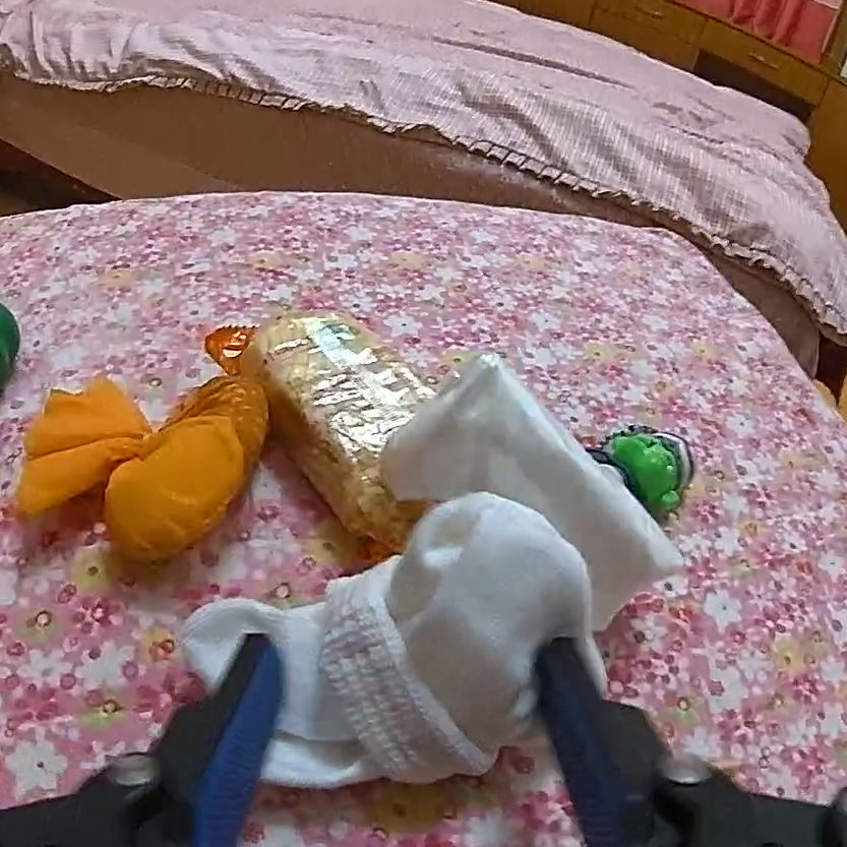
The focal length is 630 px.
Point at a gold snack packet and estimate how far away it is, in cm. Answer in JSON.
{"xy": [343, 397], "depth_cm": 16.3}
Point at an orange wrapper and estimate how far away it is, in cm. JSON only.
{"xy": [161, 460], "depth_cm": 13.2}
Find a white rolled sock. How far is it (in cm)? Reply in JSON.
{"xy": [443, 642], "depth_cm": 10.3}
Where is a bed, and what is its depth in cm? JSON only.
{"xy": [424, 72], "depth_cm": 76.9}
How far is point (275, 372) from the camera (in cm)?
16.5
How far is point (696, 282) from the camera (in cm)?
30.6
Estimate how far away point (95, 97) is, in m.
0.895
